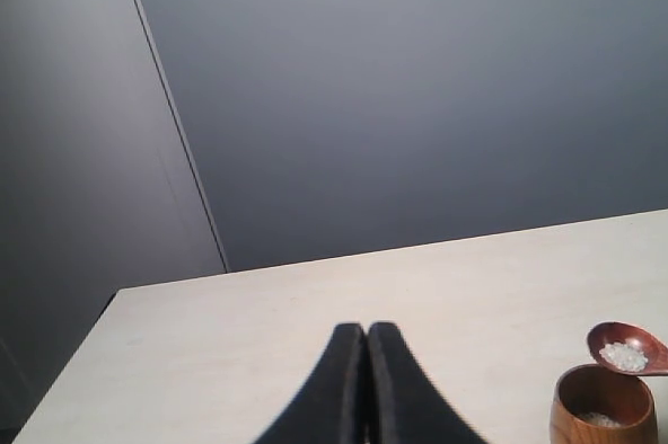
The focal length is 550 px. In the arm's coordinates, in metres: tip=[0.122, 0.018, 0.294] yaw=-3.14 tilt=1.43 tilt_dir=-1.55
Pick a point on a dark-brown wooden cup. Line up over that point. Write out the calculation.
Dark-brown wooden cup: at (600, 428)
Going straight down, the gripper lands: below the image
Error right in the image ≈ 0.131 m
Error up in the image ≈ 0.175 m
Image right, in the arm's axes = (cos(yaw), sin(yaw)) = (cos(-3.14), sin(-3.14)) = (-1.000, -0.002)
Image up, in the arm's axes = (-sin(yaw), cos(yaw)) = (0.002, -1.000)
Move = error right * image right + error up * image up = 0.131 * (-1.000, -0.002) + 0.175 * (0.002, -1.000) = (-0.131, -0.175) m
Goal = tip + move = (0.122, 0.018) + (-0.131, -0.175) = (-0.009, -0.157) m
Length of the move = sqrt((-0.131)^2 + (-0.175)^2) = 0.219 m
Lined up before the move (within 0.02 m)? 0.219 >= 0.02, so no
